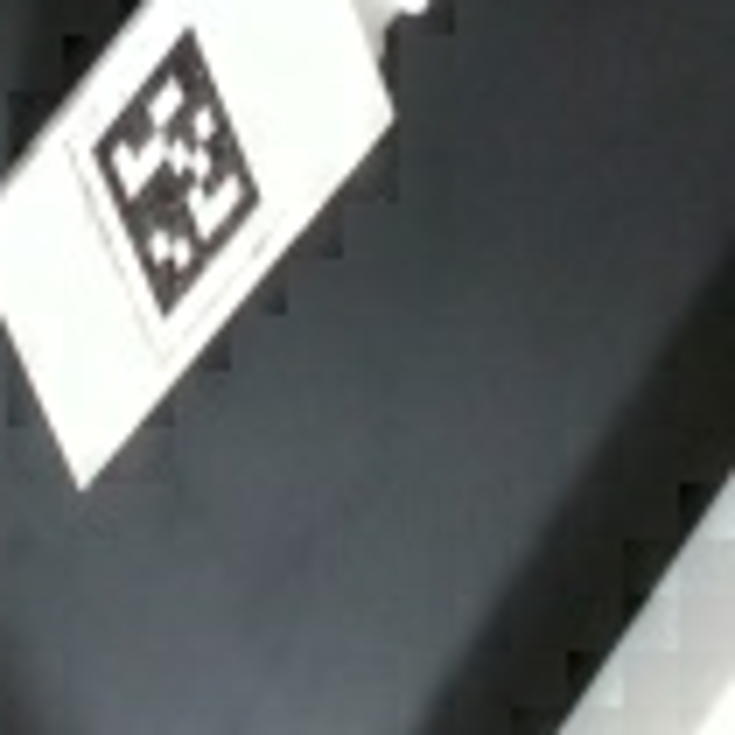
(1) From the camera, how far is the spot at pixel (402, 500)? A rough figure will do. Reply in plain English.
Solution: Approximately 22 centimetres.
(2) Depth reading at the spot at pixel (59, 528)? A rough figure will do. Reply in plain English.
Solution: Approximately 21 centimetres.
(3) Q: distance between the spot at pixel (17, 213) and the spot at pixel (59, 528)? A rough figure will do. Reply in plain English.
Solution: Roughly 5 centimetres in a straight line.
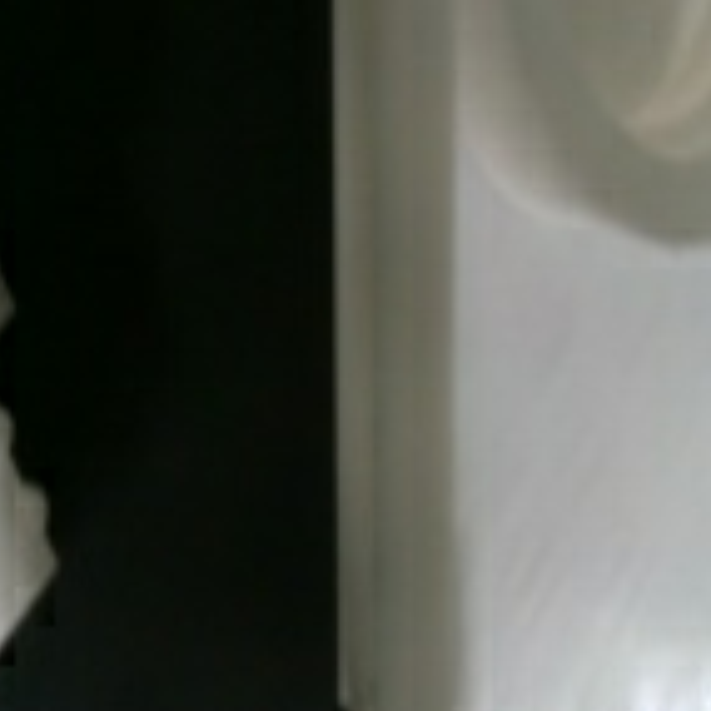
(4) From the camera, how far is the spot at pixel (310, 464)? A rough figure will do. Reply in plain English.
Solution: Approximately 15 centimetres.
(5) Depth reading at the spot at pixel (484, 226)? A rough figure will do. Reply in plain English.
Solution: Approximately 13 centimetres.
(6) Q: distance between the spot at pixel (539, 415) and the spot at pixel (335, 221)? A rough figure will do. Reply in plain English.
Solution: Roughly 4 centimetres in a straight line.
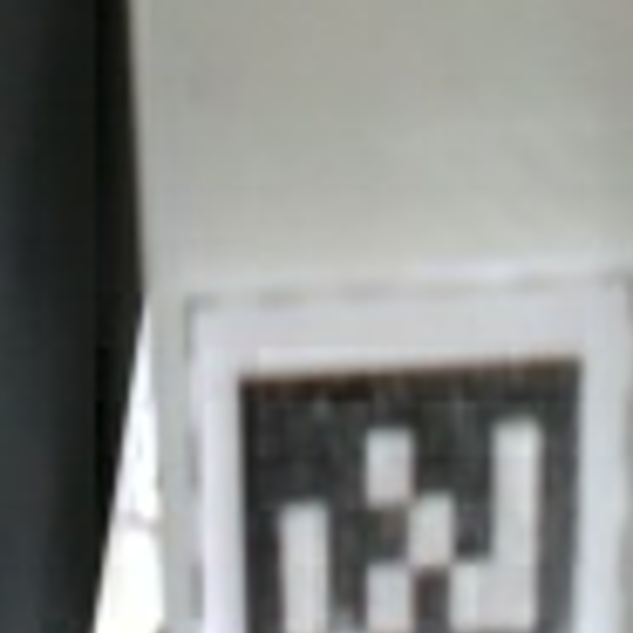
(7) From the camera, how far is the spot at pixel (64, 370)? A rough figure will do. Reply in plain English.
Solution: Approximately 19 centimetres.
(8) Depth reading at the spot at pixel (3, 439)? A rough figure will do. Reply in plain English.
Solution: Approximately 19 centimetres.
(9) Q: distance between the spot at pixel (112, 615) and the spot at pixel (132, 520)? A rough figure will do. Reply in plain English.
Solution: Roughly 1 centimetre in a straight line.
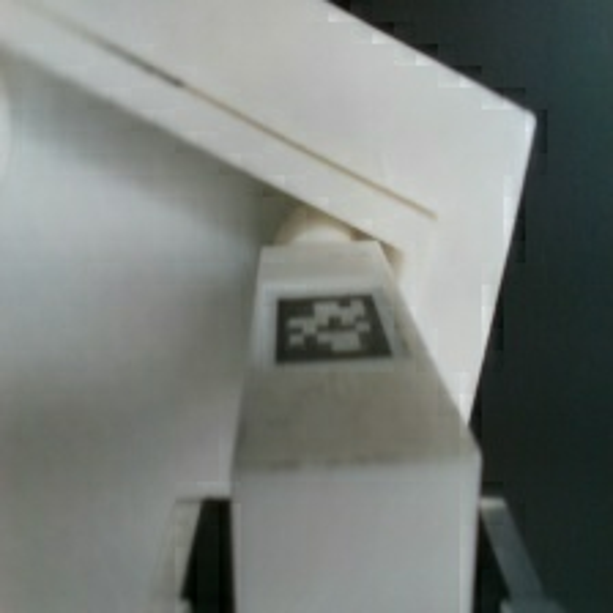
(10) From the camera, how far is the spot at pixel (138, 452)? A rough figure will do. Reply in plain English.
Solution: Approximately 15 centimetres.
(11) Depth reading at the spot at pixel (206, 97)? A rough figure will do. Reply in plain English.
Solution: Approximately 11 centimetres.
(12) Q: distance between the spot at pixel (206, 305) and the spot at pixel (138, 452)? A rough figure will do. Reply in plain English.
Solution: Roughly 4 centimetres in a straight line.
